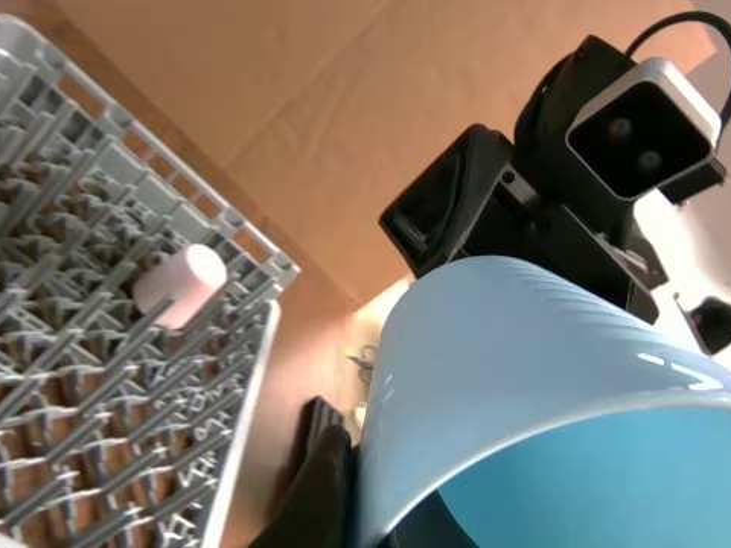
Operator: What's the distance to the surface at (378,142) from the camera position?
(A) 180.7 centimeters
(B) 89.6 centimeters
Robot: (B) 89.6 centimeters
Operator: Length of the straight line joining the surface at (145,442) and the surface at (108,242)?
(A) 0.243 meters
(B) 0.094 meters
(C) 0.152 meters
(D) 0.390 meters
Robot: (A) 0.243 meters
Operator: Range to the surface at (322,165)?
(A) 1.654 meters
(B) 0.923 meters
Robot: (B) 0.923 meters
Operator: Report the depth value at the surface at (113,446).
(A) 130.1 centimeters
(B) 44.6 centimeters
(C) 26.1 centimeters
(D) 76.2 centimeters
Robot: (B) 44.6 centimeters
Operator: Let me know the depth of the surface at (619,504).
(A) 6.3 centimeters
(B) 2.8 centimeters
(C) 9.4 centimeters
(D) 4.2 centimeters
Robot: (C) 9.4 centimeters
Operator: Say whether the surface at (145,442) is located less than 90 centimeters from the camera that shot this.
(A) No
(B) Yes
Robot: (B) Yes
